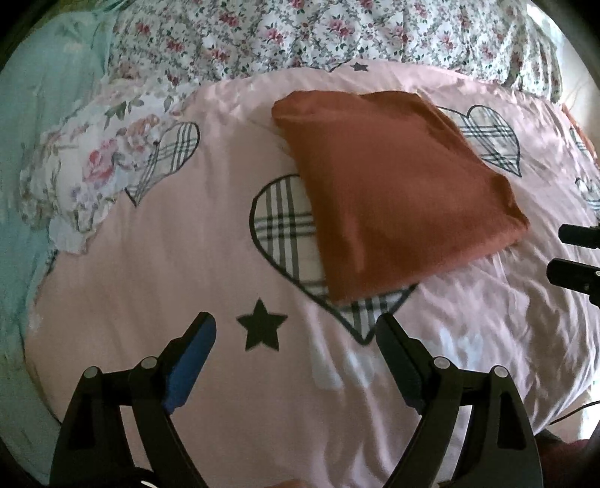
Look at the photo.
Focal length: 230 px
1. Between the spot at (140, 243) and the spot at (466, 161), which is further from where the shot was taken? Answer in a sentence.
Ranking the spot at (466, 161) and the spot at (140, 243) by depth, the farther comes out as the spot at (140, 243).
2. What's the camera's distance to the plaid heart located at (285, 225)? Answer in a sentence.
The camera sees the plaid heart located at (285, 225) at a depth of 0.239 m.
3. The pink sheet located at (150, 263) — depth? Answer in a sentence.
The distance from the camera to the pink sheet located at (150, 263) is 0.242 m.
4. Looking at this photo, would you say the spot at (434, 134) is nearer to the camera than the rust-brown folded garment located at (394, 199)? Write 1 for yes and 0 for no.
0
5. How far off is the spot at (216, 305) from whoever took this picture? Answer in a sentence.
Looking through the camera, the spot at (216, 305) is about 0.203 m away.
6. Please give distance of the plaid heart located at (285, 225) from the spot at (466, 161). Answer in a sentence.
The direct distance between the plaid heart located at (285, 225) and the spot at (466, 161) works out to 0.236 m.
